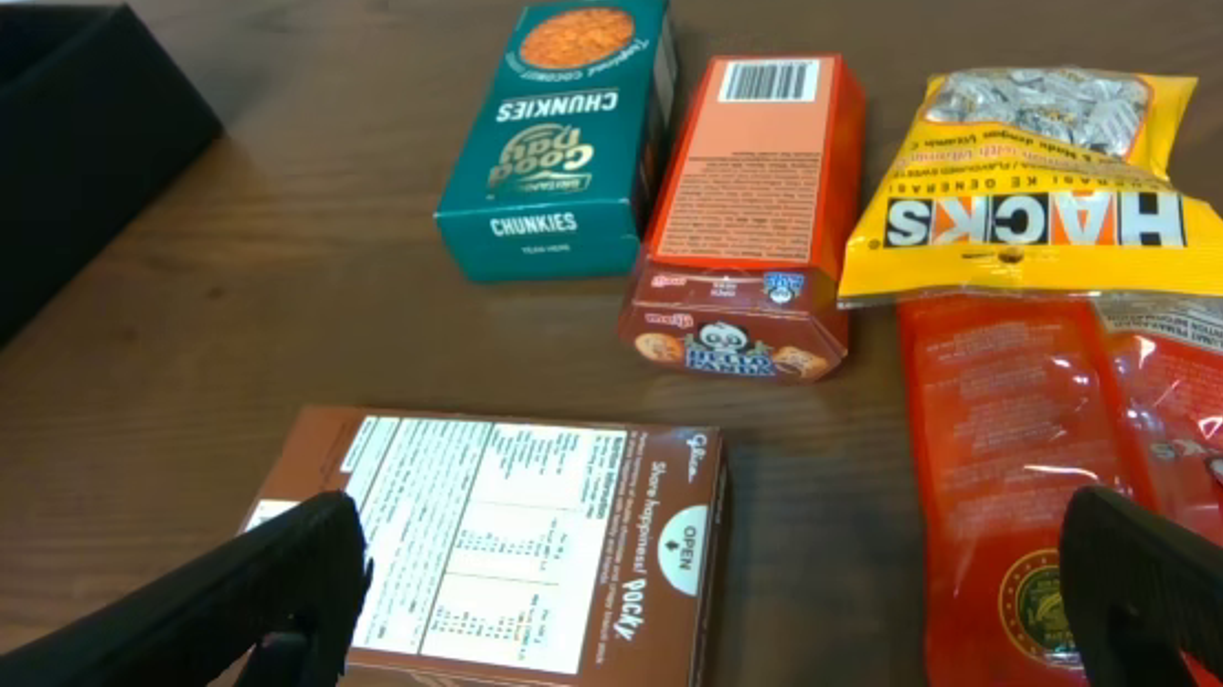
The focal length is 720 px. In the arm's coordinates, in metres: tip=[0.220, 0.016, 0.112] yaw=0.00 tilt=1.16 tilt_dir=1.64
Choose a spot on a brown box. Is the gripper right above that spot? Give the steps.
Brown box: pixel (734, 312)
Where the gripper would land: below the picture
Error right in the picture ≈ -0.003 m
Error up in the picture ≈ 0.111 m
Picture right, in the arm's axes = (cos(yaw), sin(yaw)) = (cos(0.00), sin(0.00)) = (1.000, 0.000)
Picture up, in the arm's axes = (-sin(yaw), cos(yaw)) = (0.000, 1.000)
Move = error right × picture right + error up × picture up = -0.003 × (1.000, 0.000) + 0.111 × (0.000, 1.000) = (-0.003, 0.111) m
Goal = tip + move = (0.220, 0.016) + (-0.003, 0.111) = (0.217, 0.127) m
Distance to move = √((-0.003)² + 0.111²) = 0.111 m
Lined up (within 0.02 m)? 0.111 ≥ 0.02, so no
